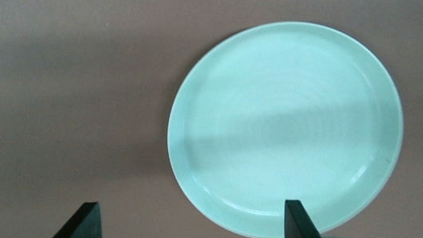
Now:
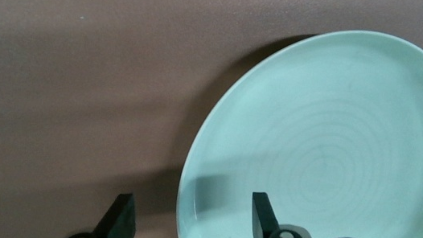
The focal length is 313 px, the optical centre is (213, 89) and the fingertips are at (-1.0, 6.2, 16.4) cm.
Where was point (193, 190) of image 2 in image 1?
[181, 146]
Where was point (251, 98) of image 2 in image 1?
[216, 75]
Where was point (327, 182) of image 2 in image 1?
[286, 135]
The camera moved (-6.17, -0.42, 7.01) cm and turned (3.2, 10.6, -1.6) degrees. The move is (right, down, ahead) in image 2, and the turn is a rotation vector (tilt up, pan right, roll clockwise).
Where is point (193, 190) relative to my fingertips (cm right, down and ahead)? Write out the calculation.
Match in image 1: (181, 146)
Lens distortion: small
Without the rotation = (181, 146) rotated by (-3.2, -10.6, 1.6) degrees = (118, 165)
Disparity in x = 118 - 193 = -75 px
Pixels from centre = 118 - 213 = -95 px
Depth = (focal length * move right - pixels from centre * move ahead) / disparity = (313 * (-6.17) - (-95) * 7.01) / (-75) = (-1931.21 - (-665.95)) / (-75) = -1265.26 / (-75) = 16.9 cm
Right of the camera = (x - centre x) * depth / focal length = (193 - 213) * 16.9 / 313 = -1.1 cm
Down from the camera = (y - centre y) * depth / focal length = (190 - 89) * 16.9 / 313 = 5.5 cm
Offset = (right, down, depth) - fingertips = (-1.1, 5.5, 16.9) - (-1.0, 6.2, 16.4) = (-0.1, -0.7, 0.5) cm
Between the fingers? yes
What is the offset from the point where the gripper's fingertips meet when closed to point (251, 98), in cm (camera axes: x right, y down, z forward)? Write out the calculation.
Match in image 1: (216, 75)
Lens distortion: small
Without the rotation = (216, 75) rotated by (-3.2, -10.6, 1.6) degrees = (158, 92)
Disparity in x = 158 - 251 = -93 px
Pixels from centre = 158 - 213 = -55 px
Depth = (focal length * move right - pixels from centre * move ahead) / disparity = (313 * (-6.17) - (-55) * 7.01) / (-93) = (-1931.21 - (-385.55)) / (-93) = -1545.66 / (-93) = 16.6 cm
Right of the camera = (x - centre x) * depth / focal length = (251 - 213) * 16.6 / 313 = 2.0 cm
Down from the camera = (y - centre y) * depth / focal length = (98 - 89) * 16.6 / 313 = 0.5 cm
Offset = (right, down, depth) - fingertips = (2.0, 0.5, 16.6) - (-1.0, 6.2, 16.4) = (3.0, -5.7, 0.2) cm
Between the fingers? no
